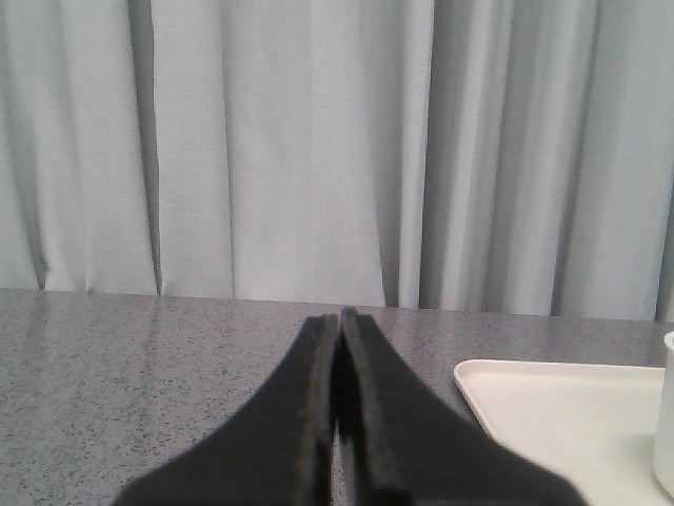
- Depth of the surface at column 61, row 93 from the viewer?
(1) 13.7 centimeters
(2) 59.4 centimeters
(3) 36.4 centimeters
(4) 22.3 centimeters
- 2
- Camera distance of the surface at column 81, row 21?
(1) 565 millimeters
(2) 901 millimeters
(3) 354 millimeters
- 1
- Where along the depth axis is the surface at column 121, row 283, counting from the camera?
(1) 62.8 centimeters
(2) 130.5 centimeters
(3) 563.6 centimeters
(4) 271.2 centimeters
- 1
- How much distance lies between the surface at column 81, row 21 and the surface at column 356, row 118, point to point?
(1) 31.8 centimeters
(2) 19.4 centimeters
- 1
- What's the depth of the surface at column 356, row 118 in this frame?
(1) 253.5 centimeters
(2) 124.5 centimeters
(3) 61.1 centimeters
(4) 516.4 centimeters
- 3
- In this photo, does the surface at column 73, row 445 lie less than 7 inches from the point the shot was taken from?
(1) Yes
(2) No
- 2
